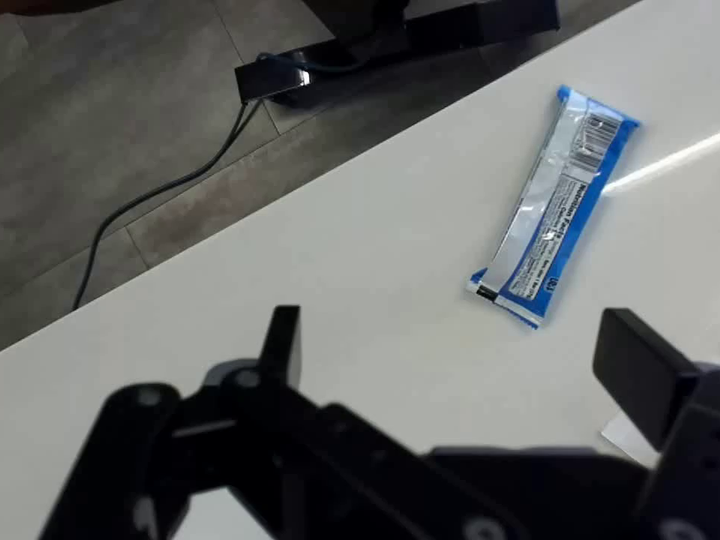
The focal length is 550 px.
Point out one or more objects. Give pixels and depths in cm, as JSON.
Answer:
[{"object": "blue wrapped bar", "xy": [550, 210], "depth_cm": 35.9}]

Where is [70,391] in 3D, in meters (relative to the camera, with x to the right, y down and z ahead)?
(-0.250, 0.105, 0.466)

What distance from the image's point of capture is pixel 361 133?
138.4 cm

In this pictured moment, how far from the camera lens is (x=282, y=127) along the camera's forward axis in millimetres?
1438

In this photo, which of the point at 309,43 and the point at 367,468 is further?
the point at 309,43

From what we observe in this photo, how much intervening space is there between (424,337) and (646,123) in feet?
0.65

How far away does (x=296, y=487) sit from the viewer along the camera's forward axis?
0.311 feet

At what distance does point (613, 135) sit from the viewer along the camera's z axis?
347 mm

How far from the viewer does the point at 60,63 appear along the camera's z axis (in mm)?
1558

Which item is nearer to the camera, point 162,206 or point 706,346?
point 706,346

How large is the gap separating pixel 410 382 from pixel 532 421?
0.280 feet

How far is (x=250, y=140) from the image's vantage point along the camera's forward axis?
1.46 metres

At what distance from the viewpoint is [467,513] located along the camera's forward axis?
0.07 m

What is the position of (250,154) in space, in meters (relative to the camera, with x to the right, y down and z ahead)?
(-0.293, -0.311, 1.467)

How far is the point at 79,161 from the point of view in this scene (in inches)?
62.62

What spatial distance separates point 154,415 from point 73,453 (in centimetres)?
44.4

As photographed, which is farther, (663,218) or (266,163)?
(266,163)

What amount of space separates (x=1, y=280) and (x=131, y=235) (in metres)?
0.51
